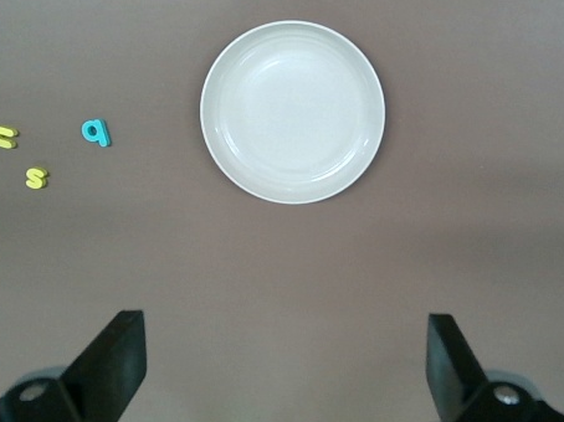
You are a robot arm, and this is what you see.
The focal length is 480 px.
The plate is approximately 20.0 cm in width.
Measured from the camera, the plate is 53.5 cm away.
